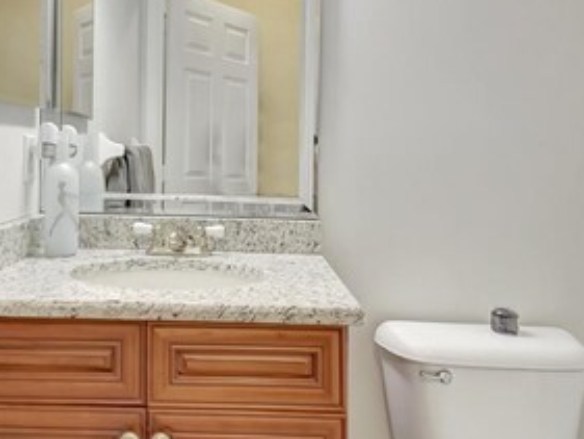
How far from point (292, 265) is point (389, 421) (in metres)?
0.49

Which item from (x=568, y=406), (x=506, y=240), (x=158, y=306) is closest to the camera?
(x=158, y=306)

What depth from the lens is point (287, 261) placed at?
150 centimetres

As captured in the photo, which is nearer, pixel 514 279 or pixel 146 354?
pixel 146 354

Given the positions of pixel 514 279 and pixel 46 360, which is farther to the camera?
pixel 514 279

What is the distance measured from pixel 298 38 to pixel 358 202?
47 cm

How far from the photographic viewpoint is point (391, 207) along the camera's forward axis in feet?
5.16

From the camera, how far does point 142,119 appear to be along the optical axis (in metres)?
1.54

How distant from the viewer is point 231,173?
1.57m

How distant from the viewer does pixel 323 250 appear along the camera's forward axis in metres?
1.57

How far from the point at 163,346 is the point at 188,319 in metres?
0.07

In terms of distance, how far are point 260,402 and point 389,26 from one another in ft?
3.32

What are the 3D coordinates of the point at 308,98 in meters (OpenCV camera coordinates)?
(0.04, -0.33, 1.53)

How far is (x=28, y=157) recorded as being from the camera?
141 centimetres

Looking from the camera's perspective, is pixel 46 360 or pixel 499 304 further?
pixel 499 304

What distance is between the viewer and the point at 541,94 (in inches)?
61.3

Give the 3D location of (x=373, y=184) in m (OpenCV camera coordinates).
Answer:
(0.21, -0.10, 1.56)

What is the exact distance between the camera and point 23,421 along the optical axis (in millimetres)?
1050

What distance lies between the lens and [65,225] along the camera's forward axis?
142cm

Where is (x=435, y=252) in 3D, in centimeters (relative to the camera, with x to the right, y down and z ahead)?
(38, 8, 158)

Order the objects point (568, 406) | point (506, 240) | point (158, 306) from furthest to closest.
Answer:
point (506, 240) > point (568, 406) > point (158, 306)

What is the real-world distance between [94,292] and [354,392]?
0.80 m

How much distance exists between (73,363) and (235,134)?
0.75 meters
